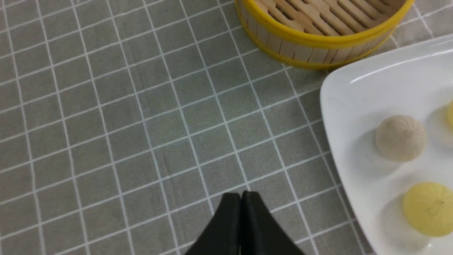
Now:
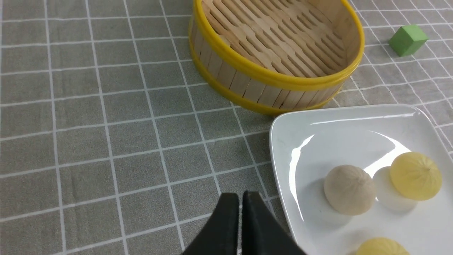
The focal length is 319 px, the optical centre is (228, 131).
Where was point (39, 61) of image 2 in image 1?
[117, 60]
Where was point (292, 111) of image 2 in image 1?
[343, 65]
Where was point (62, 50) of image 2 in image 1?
[132, 45]
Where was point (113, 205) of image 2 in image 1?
[197, 173]
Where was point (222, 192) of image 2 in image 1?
[281, 152]
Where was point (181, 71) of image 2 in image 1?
[233, 41]
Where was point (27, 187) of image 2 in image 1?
[136, 167]
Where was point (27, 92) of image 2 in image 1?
[116, 90]
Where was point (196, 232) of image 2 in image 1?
[262, 188]
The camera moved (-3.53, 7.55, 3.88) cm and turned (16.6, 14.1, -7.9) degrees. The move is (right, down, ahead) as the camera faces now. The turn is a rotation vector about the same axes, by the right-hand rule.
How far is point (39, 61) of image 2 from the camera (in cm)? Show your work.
Match in image 1: (117, 60)
Lens distortion: small
Without the rotation = (117, 60) rotated by (-16.6, -14.1, 7.9) degrees = (30, 129)
Parallax in y = 129 - 61 = 68 px
Pixels from centre = 129 - 131 = -2 px
Depth = (focal length * move down - pixels from centre * move ahead) / parallax = (319 * 7.55 - (-2) * 3.88) / 68 = (2408.45 - (-7.76)) / 68 = 2416.21 / 68 = 35.5 cm
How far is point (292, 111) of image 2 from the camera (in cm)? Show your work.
Match in image 1: (343, 65)
Lens distortion: small
Without the rotation = (343, 65) rotated by (-16.6, -14.1, 7.9) degrees = (260, 170)
Parallax in y = 170 - 111 = 59 px
Pixels from centre = 170 - 131 = 39 px
Depth = (focal length * move down - pixels from centre * move ahead) / parallax = (319 * 7.55 - 39 * 3.88) / 59 = (2408.45 - 151.32) / 59 = 2257.13 / 59 = 38.3 cm
